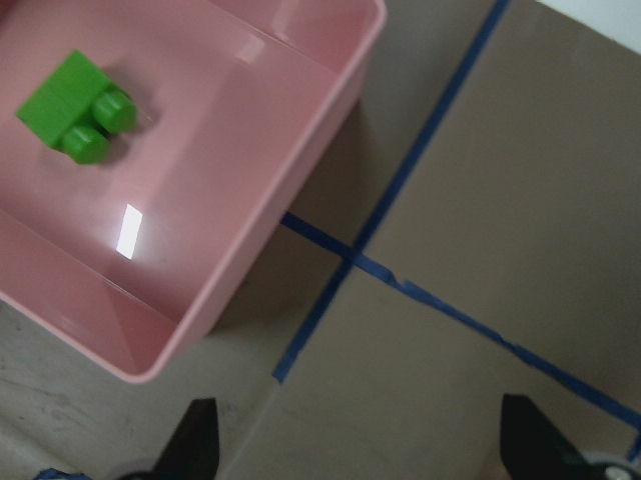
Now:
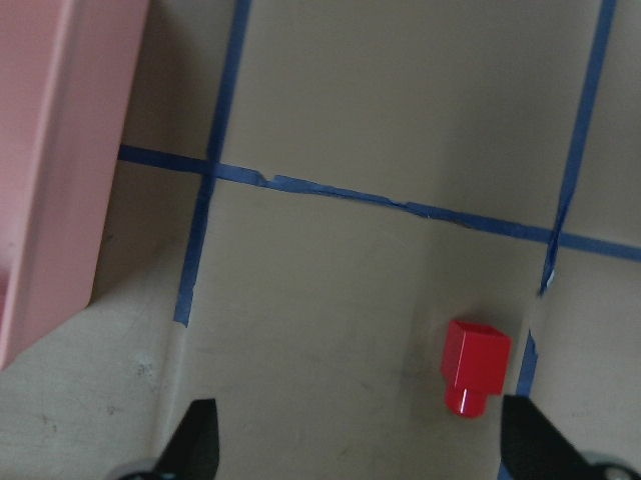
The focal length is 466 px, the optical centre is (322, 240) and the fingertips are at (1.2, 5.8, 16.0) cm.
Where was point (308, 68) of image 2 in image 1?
[464, 199]
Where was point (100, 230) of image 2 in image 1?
[243, 274]
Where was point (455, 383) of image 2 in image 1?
out of view
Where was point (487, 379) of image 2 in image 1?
out of view
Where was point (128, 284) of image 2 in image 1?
[246, 329]
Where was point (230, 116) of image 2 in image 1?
[384, 217]
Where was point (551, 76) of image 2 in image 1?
out of view
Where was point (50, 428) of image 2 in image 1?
[128, 430]
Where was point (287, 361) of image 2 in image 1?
[357, 450]
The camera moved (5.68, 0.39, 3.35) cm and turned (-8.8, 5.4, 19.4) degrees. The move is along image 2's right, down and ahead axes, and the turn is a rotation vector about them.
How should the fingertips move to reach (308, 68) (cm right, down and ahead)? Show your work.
In image 1: (464, 199)
Lens distortion: small
Without the rotation = (464, 199) rotated by (8.8, -5.4, -19.4) degrees = (388, 90)
Parallax in x = 388 - 308 = 80 px
Pixels from centre = 388 - 322 = 66 px
Depth = (focal length * move right - pixels from centre * move ahead) / parallax = (466 * 5.68 - 66 * 3.35) / 80 = (2646.88 - 221.1) / 80 = 2425.78 / 80 = 30.3 cm
Right of the camera = (x - centre x) * depth / focal length = (308 - 322) * 30.3 / 466 = -0.9 cm
Down from the camera = (y - centre y) * depth / focal length = (68 - 240) * 30.3 / 466 = -11.2 cm
From the fingertips = (right, down, depth) - fingertips = (-0.9, -11.2, 30.3) - (1.2, 5.8, 16.0) = (-2.1, -17.0, 14.3) cm
Is that point where the fingertips would close? no
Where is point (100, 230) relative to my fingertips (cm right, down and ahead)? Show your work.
In image 1: (243, 274)
Lens distortion: small
Without the rotation = (243, 274) rotated by (8.8, -5.4, -19.4) degrees = (202, 236)
Parallax in x = 202 - 100 = 102 px
Pixels from centre = 202 - 322 = -120 px
Depth = (focal length * move right - pixels from centre * move ahead) / parallax = (466 * 5.68 - (-120) * 3.35) / 102 = (2646.88 - (-402)) / 102 = 3048.88 / 102 = 29.9 cm
Right of the camera = (x - centre x) * depth / focal length = (100 - 322) * 29.9 / 466 = -14.2 cm
Down from the camera = (y - centre y) * depth / focal length = (230 - 240) * 29.9 / 466 = -0.6 cm
From the fingertips = (right, down, depth) - fingertips = (-14.2, -0.6, 29.9) - (1.2, 5.8, 16.0) = (-15.4, -6.4, 13.9) cm
Is that point where the fingertips would close? no
